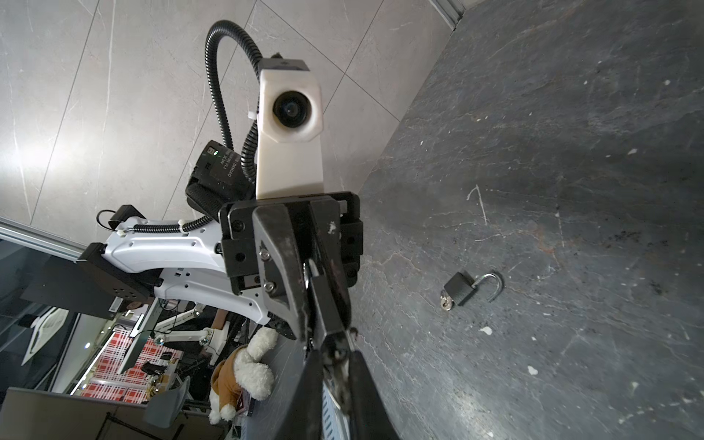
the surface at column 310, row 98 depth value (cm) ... 13.7
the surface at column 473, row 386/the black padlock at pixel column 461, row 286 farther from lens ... black padlock at pixel column 461, row 286
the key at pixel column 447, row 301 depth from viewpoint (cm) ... 33.4
